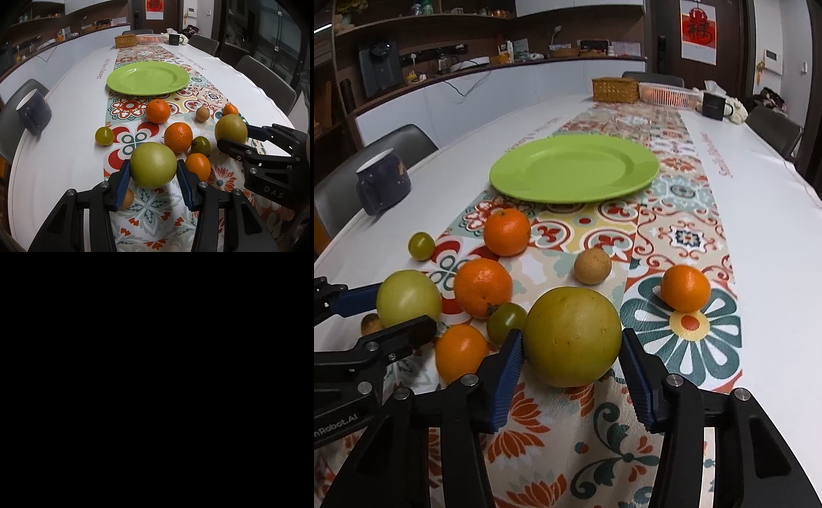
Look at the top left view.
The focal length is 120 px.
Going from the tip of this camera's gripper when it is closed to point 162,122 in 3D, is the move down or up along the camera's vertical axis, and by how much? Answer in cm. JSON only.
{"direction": "up", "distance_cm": 5.0}

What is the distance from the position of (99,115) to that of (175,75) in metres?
0.23

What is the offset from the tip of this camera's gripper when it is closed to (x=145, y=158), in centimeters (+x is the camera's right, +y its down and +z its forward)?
(-0.7, -1.1, -2.8)

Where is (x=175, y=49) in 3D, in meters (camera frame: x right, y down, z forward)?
(0.132, -0.507, 0.602)

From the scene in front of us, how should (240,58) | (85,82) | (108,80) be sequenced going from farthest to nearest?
(240,58) > (85,82) > (108,80)

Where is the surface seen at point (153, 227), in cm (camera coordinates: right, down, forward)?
(-0.1, 10.6, 10.0)

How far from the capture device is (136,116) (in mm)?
210

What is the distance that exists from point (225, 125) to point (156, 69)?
0.941 ft

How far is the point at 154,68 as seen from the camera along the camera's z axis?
1.107ft

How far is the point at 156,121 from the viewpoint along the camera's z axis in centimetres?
18.4

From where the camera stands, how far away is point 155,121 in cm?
18.3

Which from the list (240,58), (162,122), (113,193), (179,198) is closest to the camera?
(113,193)

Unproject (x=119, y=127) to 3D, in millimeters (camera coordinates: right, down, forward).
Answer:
(-55, -6, 192)

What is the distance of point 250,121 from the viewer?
20.5cm

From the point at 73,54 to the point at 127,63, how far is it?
1.24 metres

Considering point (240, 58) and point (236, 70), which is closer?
point (236, 70)

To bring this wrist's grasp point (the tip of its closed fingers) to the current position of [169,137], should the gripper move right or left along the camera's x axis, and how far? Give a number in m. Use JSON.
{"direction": "right", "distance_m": 0.020}

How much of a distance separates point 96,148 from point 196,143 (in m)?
0.14

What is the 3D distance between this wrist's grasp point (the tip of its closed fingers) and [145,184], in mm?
33

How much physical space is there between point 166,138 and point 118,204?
0.10 metres

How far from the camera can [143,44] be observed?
28.80 inches

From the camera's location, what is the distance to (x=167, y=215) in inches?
4.31

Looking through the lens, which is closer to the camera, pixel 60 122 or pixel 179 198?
pixel 179 198

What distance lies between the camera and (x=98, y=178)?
13.7 centimetres

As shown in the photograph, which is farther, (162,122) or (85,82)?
(85,82)

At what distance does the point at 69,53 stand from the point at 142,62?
50.46 inches

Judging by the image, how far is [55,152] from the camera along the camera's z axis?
158 millimetres
